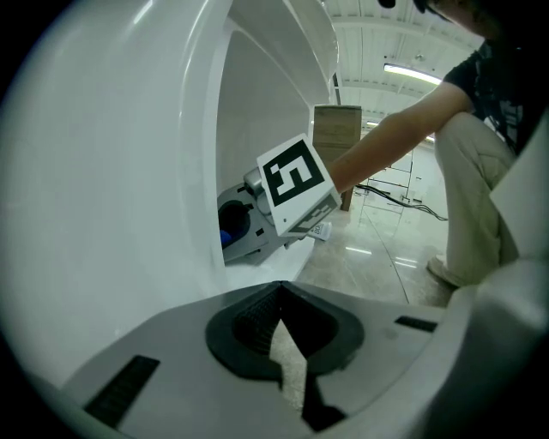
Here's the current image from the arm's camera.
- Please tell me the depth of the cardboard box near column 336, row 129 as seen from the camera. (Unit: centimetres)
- 74.2 centimetres.
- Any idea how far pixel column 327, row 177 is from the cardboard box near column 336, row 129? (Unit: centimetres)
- 94.5 centimetres.
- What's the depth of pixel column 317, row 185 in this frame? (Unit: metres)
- 0.100 metres.
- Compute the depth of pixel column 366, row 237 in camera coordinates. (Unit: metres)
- 0.489 metres.
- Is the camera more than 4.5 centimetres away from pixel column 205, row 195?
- Yes.
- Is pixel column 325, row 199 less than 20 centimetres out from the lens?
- Yes.
